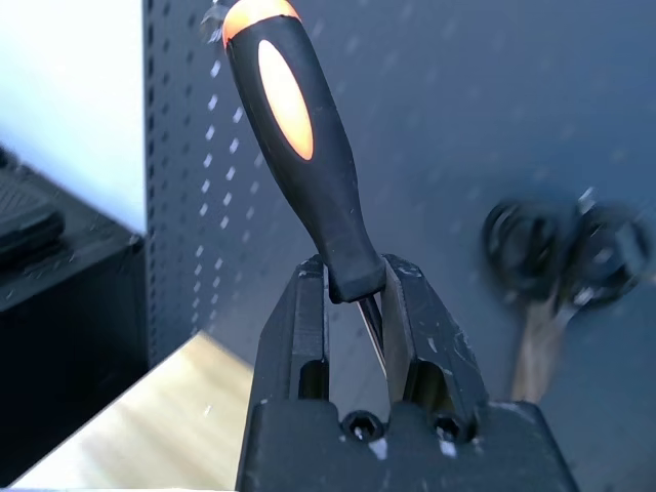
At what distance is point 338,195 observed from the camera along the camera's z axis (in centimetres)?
11.6

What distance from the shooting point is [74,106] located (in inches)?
23.59

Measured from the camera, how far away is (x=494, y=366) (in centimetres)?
27.1

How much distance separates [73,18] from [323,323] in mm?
598

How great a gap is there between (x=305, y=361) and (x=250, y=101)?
7.2 centimetres

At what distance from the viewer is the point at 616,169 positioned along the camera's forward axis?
0.189 m

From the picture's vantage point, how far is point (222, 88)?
28.4 cm

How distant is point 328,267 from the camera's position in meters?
0.119

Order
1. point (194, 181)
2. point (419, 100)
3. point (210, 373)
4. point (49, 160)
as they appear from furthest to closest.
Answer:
point (49, 160)
point (210, 373)
point (194, 181)
point (419, 100)

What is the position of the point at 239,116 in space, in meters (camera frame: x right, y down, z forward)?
(-0.062, -0.093, 0.288)

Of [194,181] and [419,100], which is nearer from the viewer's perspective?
[419,100]

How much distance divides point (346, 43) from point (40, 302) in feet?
1.889

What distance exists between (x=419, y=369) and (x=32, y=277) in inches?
26.15

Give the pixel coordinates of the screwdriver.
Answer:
[297, 133]

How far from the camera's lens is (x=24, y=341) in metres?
0.576

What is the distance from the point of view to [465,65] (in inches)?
7.92

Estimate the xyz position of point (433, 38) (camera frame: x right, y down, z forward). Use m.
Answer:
(0.055, -0.106, 0.204)

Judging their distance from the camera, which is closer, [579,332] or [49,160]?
[579,332]
